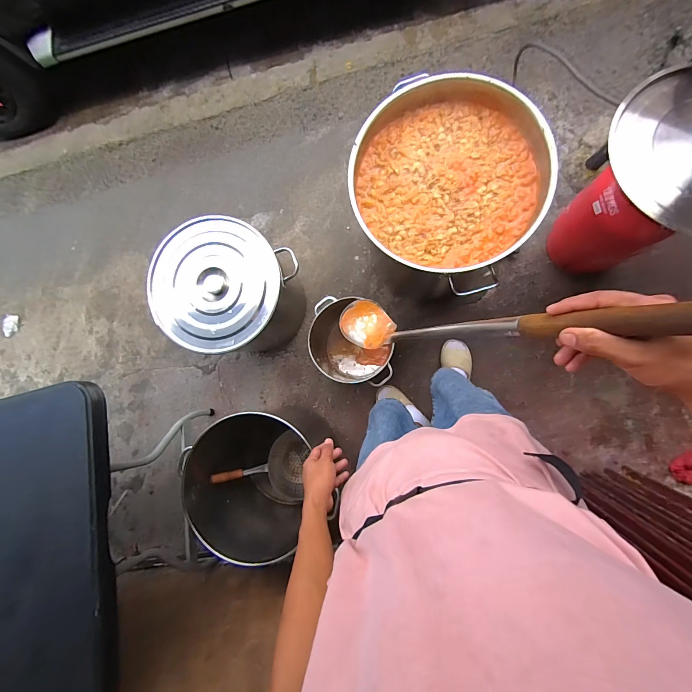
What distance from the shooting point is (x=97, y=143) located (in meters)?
1.661

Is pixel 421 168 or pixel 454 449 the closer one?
pixel 454 449

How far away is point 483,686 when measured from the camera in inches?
7.25

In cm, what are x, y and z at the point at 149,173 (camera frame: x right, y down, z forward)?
(-99.5, -87.1, 165.4)

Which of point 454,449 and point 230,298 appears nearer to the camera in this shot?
point 454,449

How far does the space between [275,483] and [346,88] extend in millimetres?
1848

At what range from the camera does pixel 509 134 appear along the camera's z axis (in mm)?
879

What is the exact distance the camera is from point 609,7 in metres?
1.529

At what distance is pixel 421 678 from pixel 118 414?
1.717m

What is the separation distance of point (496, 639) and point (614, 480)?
1188 millimetres

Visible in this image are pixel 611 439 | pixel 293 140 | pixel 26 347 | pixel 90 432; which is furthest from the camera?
pixel 26 347

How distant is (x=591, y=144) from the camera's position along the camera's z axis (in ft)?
4.544

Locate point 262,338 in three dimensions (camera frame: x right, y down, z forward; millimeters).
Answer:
(-375, -32, 1470)

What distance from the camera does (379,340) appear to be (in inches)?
33.59

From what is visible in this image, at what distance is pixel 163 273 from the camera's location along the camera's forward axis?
1.100 meters

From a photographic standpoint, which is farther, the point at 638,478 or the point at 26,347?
the point at 26,347

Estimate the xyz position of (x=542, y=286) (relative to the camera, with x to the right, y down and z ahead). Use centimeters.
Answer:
(81.7, -24.9, 136.2)

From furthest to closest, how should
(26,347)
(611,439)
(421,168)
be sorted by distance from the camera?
(26,347) > (611,439) > (421,168)

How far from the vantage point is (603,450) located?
47.87 inches

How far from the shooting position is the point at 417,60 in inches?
62.17

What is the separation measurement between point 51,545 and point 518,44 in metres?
2.566

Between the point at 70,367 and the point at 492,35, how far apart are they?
2.568 m

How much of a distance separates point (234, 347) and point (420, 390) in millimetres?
781
